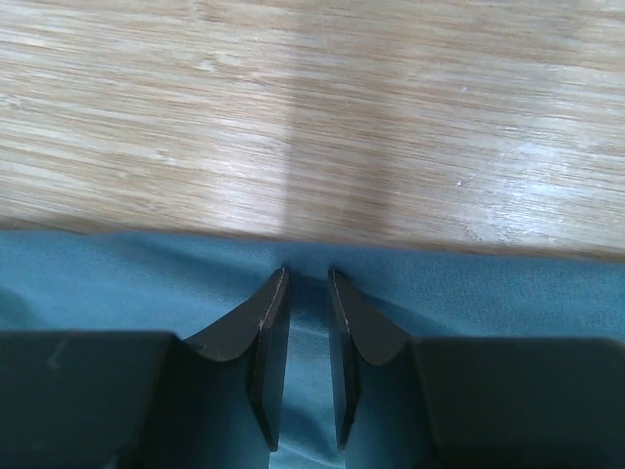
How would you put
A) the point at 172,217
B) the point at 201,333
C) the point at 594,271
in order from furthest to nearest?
the point at 172,217 > the point at 594,271 > the point at 201,333

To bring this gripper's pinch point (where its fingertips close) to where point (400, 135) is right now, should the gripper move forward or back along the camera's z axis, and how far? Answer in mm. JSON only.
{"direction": "back", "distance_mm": 24}

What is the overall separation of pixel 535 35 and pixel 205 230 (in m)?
0.131

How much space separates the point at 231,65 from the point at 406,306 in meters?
0.105

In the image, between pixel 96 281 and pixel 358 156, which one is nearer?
pixel 358 156

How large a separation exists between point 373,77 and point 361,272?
67mm

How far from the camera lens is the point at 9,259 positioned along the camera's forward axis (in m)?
0.180

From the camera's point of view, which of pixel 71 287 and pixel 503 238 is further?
pixel 71 287

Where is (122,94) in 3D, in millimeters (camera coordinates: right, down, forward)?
(-72, -52, 142)

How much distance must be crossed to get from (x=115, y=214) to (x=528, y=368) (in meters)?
0.170

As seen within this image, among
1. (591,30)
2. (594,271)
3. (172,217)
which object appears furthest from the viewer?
(172,217)

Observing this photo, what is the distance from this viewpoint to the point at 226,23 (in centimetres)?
12.4

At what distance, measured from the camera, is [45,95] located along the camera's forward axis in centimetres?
15.0

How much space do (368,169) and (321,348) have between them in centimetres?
7.5

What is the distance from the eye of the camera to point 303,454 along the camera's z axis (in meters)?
0.176

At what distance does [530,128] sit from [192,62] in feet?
0.370

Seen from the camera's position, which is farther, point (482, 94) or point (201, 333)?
point (482, 94)

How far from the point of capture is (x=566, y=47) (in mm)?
106

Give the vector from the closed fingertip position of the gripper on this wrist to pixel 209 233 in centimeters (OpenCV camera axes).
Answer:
(-4.0, -1.8, 0.9)

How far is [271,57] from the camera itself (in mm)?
125

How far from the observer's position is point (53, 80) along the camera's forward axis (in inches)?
5.76

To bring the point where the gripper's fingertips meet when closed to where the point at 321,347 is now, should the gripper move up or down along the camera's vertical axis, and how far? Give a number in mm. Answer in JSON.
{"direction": "down", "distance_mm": 29}

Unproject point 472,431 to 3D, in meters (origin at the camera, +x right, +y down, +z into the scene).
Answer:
(0.012, 0.015, 0.030)

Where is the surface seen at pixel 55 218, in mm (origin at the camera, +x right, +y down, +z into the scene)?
(-119, -7, 174)

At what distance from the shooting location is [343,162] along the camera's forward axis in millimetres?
134

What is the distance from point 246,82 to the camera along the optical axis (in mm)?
130

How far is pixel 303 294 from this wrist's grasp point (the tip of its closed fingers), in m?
0.006
